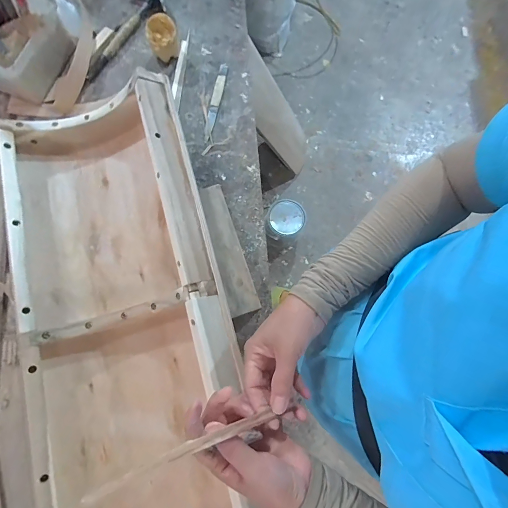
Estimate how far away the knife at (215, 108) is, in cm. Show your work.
Opposite edges: (225, 64), (205, 141)
True span across the line of sight ≈ 15.6 cm
Span in the image = sqrt((225 - 205)^2 + (141 - 64)^2) = 80 px
Focal length ≈ 300 px
Distance = focal length * true span / span in the image = 300 * 15.6 / 80 = 58.5 cm
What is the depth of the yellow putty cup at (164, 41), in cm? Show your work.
Opposite edges: (154, 14), (169, 62)
True span across the line of sight ≈ 9.6 cm
Span in the image = sqrt((169 - 154)^2 + (62 - 14)^2) = 50 px
Distance = focal length * true span / span in the image = 300 * 9.6 / 50 = 57.6 cm
